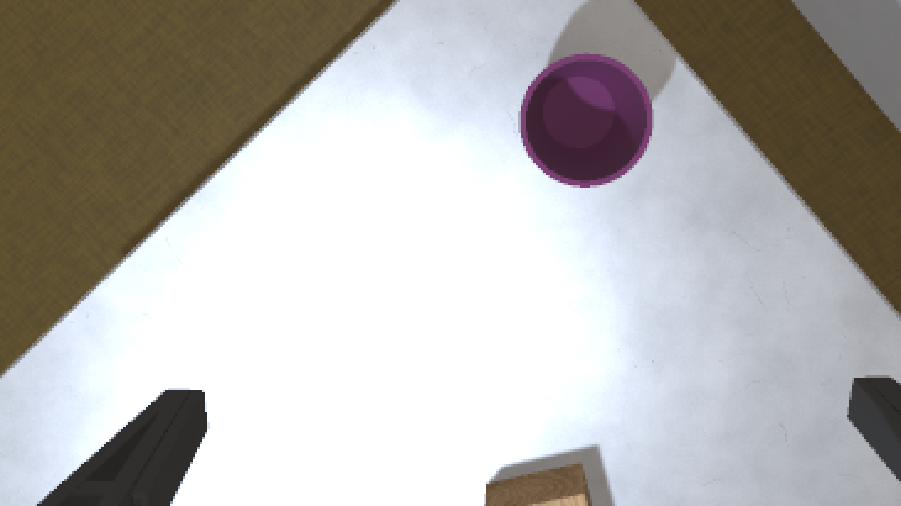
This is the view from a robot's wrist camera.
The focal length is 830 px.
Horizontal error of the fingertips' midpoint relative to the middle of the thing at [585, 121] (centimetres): 4
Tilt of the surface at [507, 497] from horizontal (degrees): 89
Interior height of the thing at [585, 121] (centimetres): 6
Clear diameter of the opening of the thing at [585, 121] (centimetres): 5
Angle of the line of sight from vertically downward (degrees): 14
